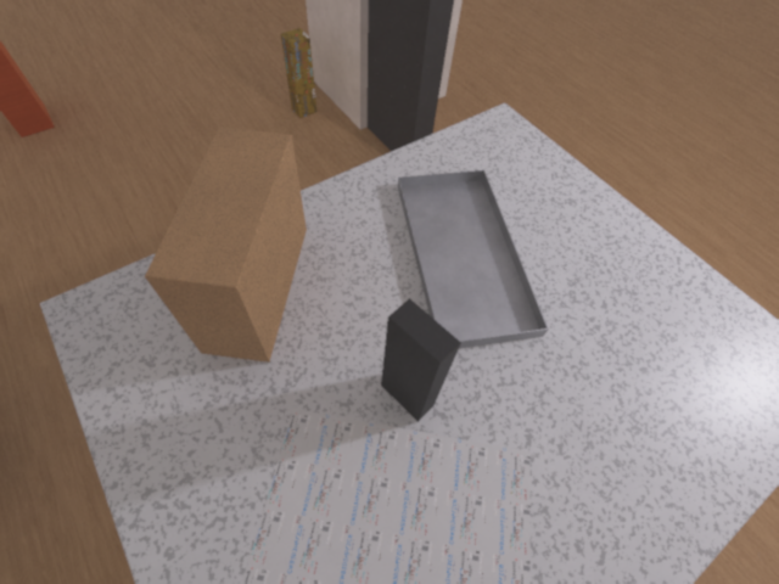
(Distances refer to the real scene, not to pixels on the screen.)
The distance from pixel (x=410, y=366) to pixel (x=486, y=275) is 27.5 cm.
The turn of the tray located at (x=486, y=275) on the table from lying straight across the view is 80°.
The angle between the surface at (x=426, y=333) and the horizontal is 0°.
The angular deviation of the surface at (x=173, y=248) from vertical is 90°.
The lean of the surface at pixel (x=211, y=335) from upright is 0°.
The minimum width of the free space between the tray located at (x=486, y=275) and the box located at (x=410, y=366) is 6.1 cm.
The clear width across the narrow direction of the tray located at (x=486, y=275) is 14.9 cm.
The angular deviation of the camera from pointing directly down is 32°.
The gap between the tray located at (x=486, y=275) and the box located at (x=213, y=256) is 16.1 cm.
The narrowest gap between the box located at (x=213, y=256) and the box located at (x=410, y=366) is 15.0 cm.
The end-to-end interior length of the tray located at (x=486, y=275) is 31.1 cm.
